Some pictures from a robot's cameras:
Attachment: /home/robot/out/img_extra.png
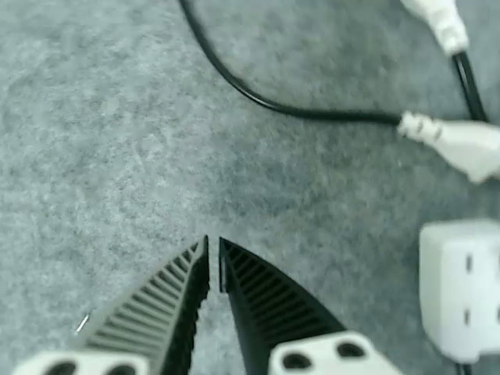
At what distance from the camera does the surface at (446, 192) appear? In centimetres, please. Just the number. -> 12
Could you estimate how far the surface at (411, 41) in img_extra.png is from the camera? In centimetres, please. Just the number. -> 11
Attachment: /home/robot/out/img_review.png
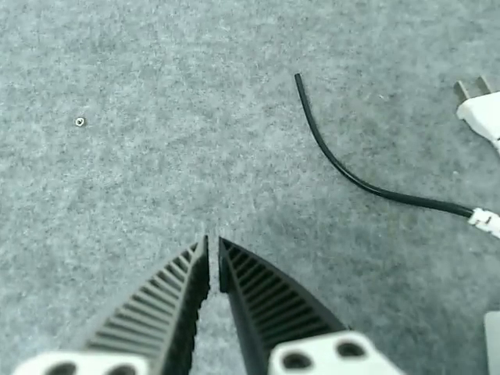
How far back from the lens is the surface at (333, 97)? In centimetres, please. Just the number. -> 18
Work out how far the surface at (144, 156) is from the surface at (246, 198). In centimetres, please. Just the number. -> 6
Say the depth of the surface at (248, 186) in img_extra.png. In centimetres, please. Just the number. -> 12
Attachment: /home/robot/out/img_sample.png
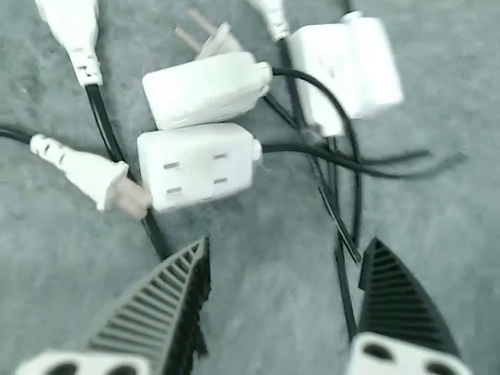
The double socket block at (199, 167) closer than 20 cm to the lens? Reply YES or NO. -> YES.
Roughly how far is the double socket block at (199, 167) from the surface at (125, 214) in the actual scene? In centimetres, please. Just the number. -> 4
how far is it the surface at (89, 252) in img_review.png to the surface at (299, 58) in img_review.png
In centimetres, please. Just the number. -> 15
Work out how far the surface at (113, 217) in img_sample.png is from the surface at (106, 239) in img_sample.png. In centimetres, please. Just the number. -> 1
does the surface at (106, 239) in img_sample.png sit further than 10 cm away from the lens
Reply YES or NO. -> YES.
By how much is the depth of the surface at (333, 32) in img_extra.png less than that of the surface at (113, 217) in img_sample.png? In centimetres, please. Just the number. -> 4
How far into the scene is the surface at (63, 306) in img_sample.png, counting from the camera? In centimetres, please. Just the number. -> 15
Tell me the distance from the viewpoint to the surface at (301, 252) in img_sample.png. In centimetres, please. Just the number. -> 18
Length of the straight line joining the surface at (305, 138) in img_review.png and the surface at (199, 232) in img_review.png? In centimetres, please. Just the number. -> 7
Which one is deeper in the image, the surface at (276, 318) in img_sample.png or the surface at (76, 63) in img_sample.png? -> surface at (276, 318) in img_sample.png
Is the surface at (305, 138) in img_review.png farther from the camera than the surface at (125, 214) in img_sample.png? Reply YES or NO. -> YES.
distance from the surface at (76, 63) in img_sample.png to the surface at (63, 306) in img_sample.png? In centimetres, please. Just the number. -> 10
